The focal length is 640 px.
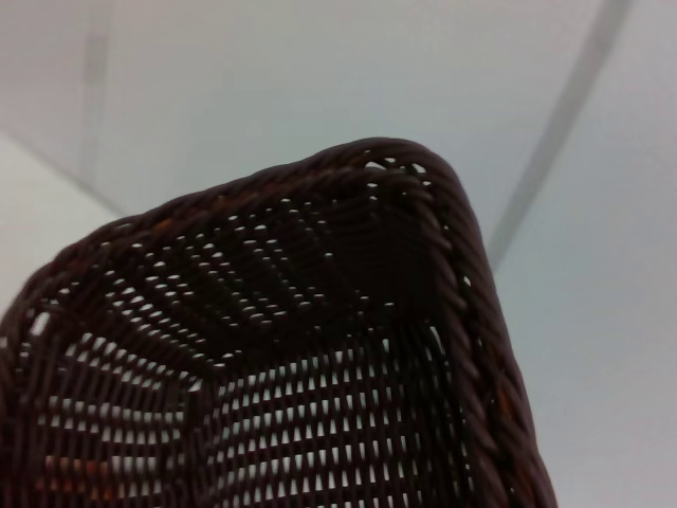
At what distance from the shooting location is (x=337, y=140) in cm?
45.6
